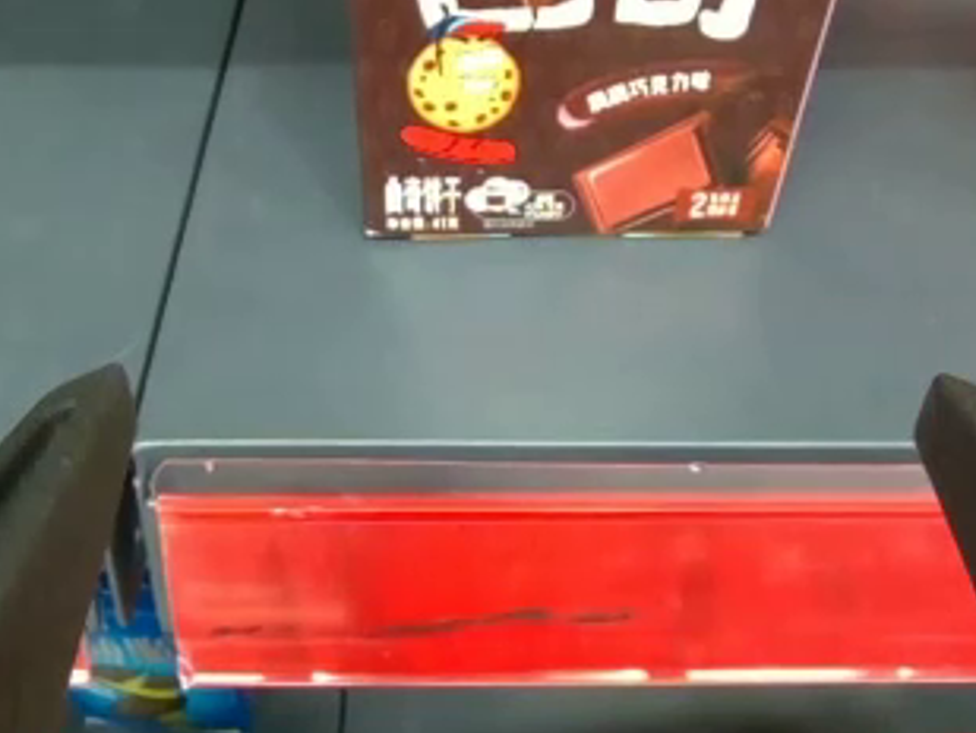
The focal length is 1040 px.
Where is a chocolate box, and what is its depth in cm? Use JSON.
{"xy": [595, 4], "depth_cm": 19.0}
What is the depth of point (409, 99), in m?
0.20
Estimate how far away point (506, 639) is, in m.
0.21
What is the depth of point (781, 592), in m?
0.20
